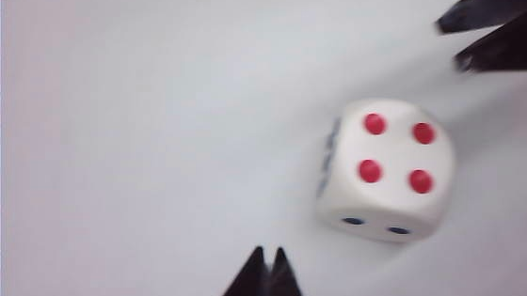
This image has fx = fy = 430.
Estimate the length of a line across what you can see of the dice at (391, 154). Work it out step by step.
Physical span ≈ 10.3 cm
Edge pixels: (374, 237), (403, 101)
Span in the image = √((403 - 374)² + (237 - 101)²) = 139 px
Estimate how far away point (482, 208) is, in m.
0.350
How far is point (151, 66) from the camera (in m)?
0.374
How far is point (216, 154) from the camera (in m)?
0.343
